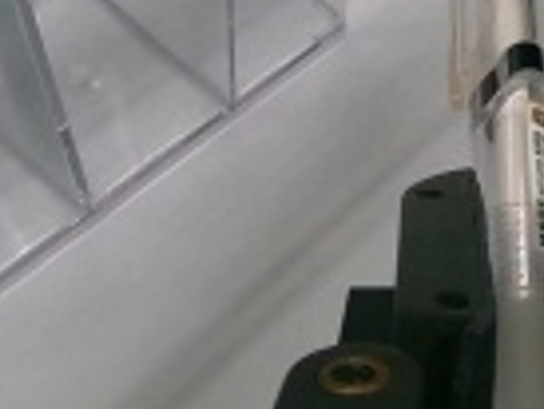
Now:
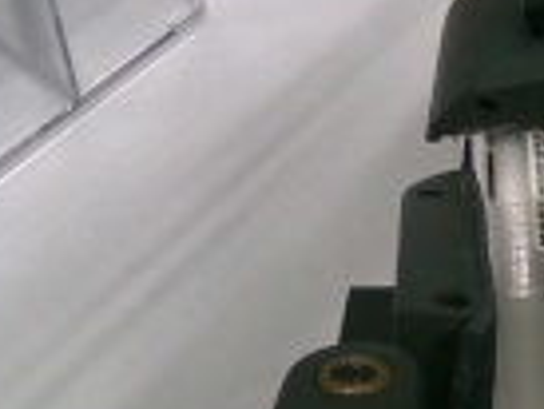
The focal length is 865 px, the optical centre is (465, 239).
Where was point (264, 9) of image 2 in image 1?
[396, 27]
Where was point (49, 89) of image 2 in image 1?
[207, 93]
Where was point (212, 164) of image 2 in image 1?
[351, 169]
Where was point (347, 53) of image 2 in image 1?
hidden
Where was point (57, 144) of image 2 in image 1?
[211, 145]
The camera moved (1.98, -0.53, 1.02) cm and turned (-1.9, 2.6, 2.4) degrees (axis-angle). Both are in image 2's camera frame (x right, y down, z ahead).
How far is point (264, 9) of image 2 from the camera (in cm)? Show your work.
Same point in image 1: (396, 27)
Lens distortion: small
Corrected for the turn = (396, 27) rotated by (1.9, -2.6, -2.4) degrees = (346, -1)
Disparity in x = 346 - 264 = 82 px
Pixels from centre = 346 - 465 = -119 px
Depth = (focal length * move right - pixels from centre * move ahead) / disparity = (865 * 1.98 - (-119) * 1.02) / 82 = (1712.7 - (-121.38)) / 82 = 1834.08 / 82 = 22.4 cm
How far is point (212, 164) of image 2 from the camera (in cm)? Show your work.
Same point in image 1: (351, 169)
Lens distortion: small
Corrected for the turn = (351, 169) rotated by (1.9, -2.6, -2.4) degrees = (307, 145)
Disparity in x = 307 - 212 = 95 px
Pixels from centre = 307 - 465 = -158 px
Depth = (focal length * move right - pixels from centre * move ahead) / disparity = (865 * 1.98 - (-158) * 1.02) / 95 = (1712.7 - (-161.16)) / 95 = 1873.86 / 95 = 19.7 cm
